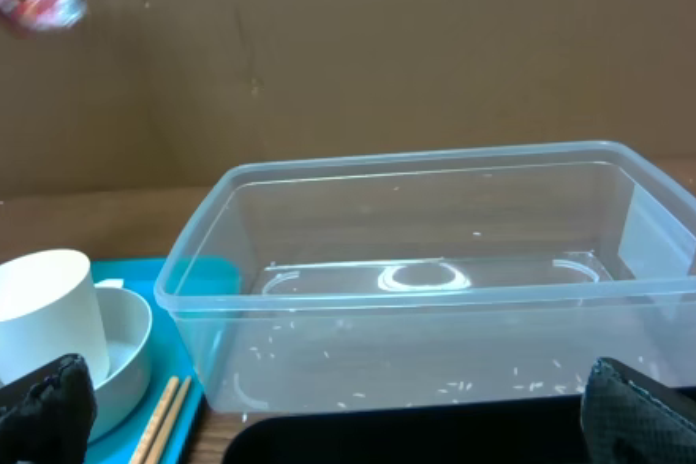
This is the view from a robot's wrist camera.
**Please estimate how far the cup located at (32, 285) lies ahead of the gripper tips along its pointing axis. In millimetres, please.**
203 millimetres.

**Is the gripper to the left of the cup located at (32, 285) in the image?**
No.

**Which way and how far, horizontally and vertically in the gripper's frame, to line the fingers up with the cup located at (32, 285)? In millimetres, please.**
Left by 198 millimetres, down by 119 millimetres.

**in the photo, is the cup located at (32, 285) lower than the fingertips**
No.

